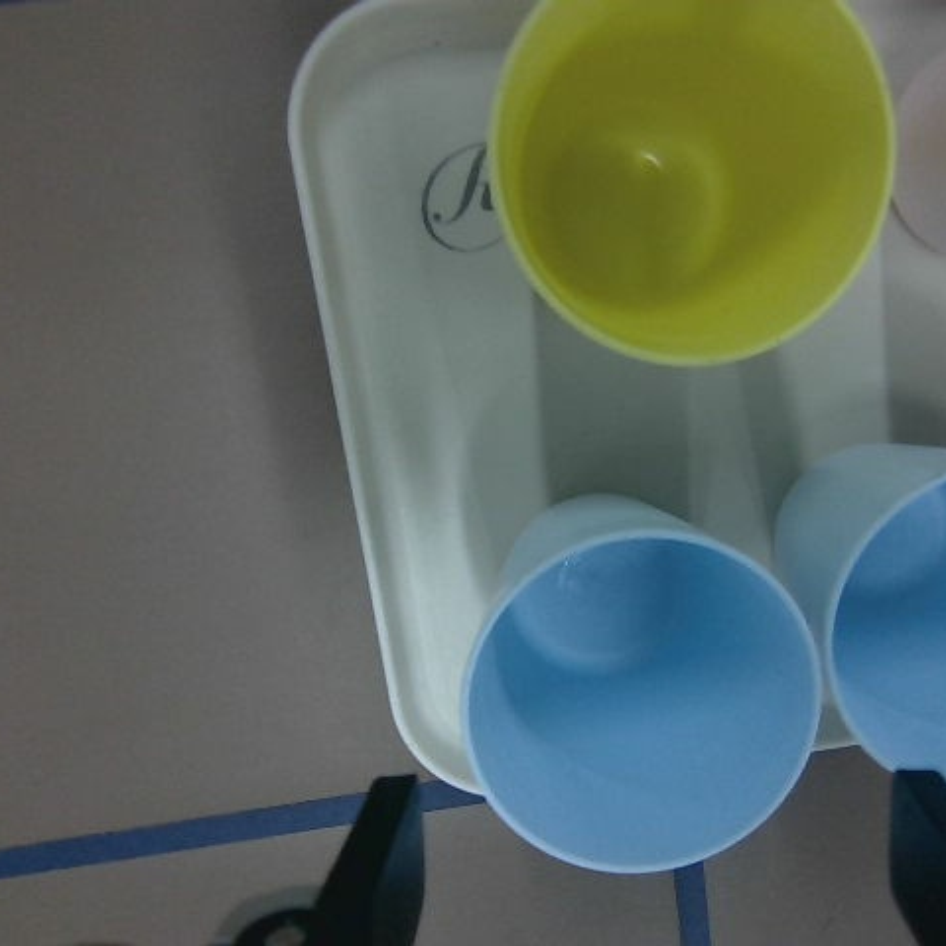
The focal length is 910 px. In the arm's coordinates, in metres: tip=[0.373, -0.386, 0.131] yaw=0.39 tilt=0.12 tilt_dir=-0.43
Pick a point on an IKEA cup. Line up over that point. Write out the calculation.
IKEA cup: at (641, 706)
Spot straight below the gripper: (592, 594)
Offset right in the picture ≈ 0.011 m
Offset up in the picture ≈ -0.024 m
Picture right, in the arm's axes = (cos(yaw), sin(yaw)) = (cos(0.39), sin(0.39)) = (0.925, 0.380)
Picture up, in the arm's axes = (-sin(yaw), cos(yaw)) = (-0.380, 0.925)
Move = offset right × picture right + offset up × picture up = 0.011 × (0.925, 0.380) + (-0.024) × (-0.380, 0.925) = (0.019, -0.018) m
Target = tip + move = (0.373, -0.386) + (0.019, -0.018) = (0.392, -0.404) m
Length of the move = √(0.019² + (-0.018)²) = 0.026 m
Lined up to begin with (within 0.02 m)? 0.026 ≥ 0.02, so no
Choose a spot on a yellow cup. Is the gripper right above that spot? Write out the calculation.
Yellow cup: at (692, 168)
Spot straight below the gripper: (592, 594)
Offset right in the picture ≈ 0.027 m
Offset up in the picture ≈ 0.121 m
Picture right, in the arm's axes = (cos(yaw), sin(yaw)) = (cos(0.39), sin(0.39)) = (0.925, 0.380)
Picture up, in the arm's axes = (-sin(yaw), cos(yaw)) = (-0.380, 0.925)
Move = offset right × picture right + offset up × picture up = 0.027 × (0.925, 0.380) + 0.121 × (-0.380, 0.925) = (-0.021, 0.122) m
Target = tip + move = (0.373, -0.386) + (-0.021, 0.122) = (0.352, -0.264) m
Length of the move = √((-0.021)² + 0.122²) = 0.124 m
Lined up (within 0.02 m)? 0.124 ≥ 0.02, so no
